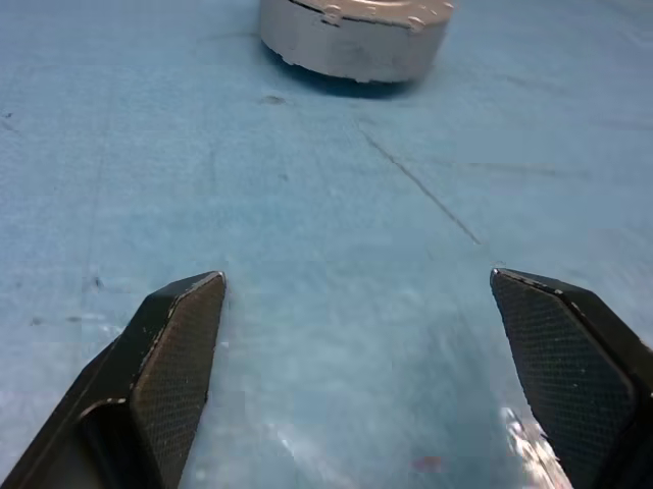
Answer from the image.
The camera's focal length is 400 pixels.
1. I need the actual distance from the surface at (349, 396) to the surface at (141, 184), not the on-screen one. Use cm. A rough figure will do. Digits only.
10
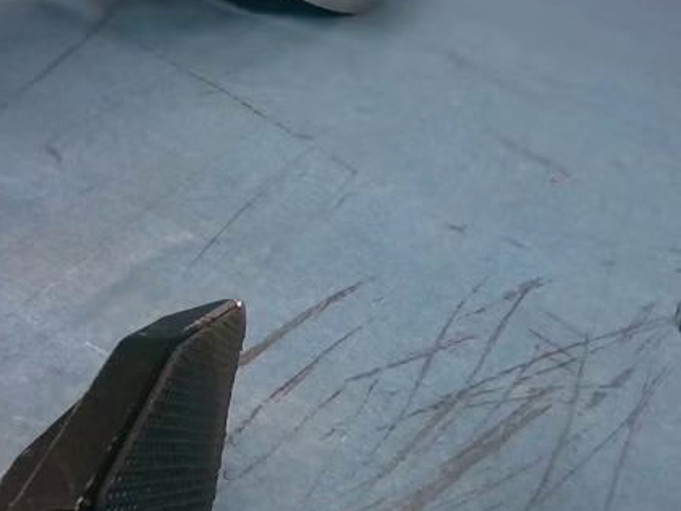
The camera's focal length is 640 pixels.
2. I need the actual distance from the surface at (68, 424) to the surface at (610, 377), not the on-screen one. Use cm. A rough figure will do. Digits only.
11
